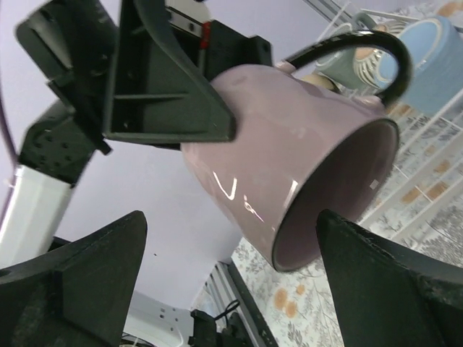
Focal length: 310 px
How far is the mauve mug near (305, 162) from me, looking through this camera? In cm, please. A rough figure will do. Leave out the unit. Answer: 12
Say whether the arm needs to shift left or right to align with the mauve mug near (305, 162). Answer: right
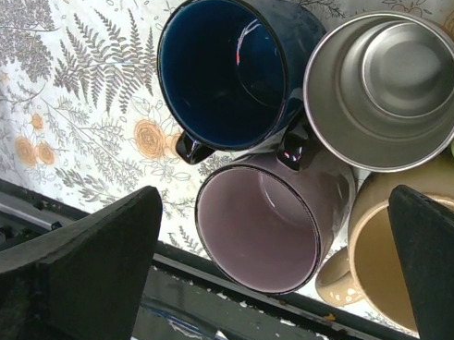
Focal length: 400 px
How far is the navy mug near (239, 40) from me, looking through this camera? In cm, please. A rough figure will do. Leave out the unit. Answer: 30
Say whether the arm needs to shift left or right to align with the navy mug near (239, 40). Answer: left
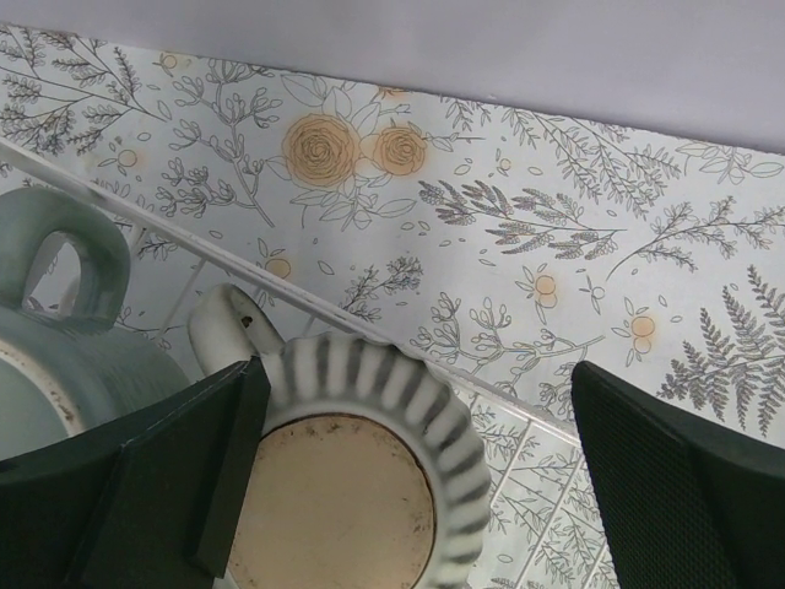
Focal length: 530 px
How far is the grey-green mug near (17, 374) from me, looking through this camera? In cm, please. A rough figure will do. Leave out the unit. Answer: 13
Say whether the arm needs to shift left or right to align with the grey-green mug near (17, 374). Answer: left
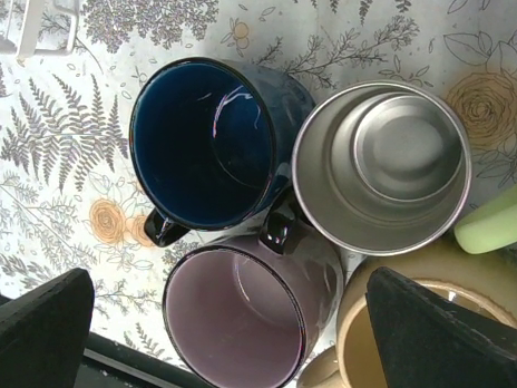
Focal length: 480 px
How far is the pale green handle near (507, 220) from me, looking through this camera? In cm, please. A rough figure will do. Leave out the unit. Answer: 19
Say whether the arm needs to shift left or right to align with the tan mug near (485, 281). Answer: right
